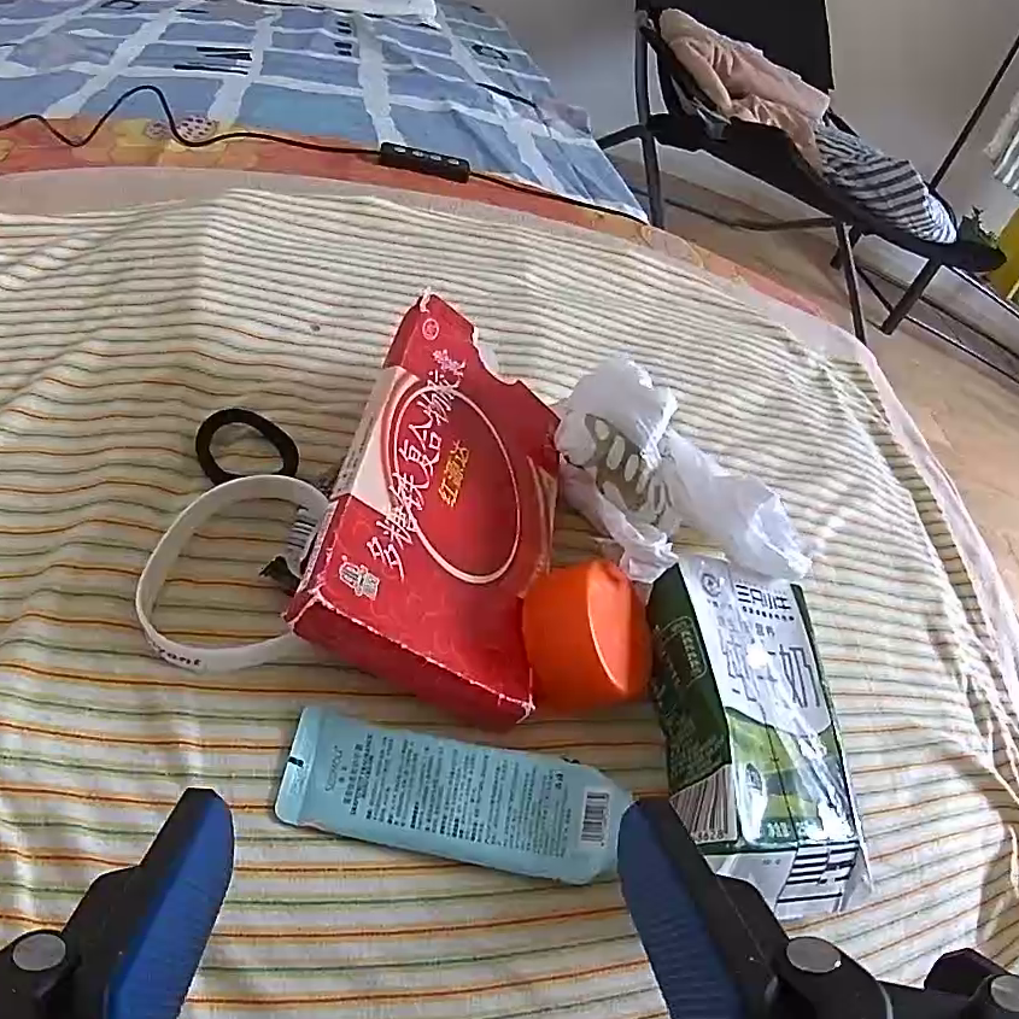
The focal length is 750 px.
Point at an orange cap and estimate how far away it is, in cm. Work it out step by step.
Pixel: (587, 642)
Opposite edges: (576, 564), (597, 706)
Size in pixels = √((597 − 576)² + (706 − 564)²) = 144 px
Real size ≈ 4.3 cm
Distance from the camera = focal length × real size ÷ size in pixels = 750 × 4.3 ÷ 144 = 22.4 cm
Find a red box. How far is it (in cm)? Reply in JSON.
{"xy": [433, 538], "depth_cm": 22.0}
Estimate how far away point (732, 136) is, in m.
0.815
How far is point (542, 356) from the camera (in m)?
0.340
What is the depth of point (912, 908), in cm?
23.6
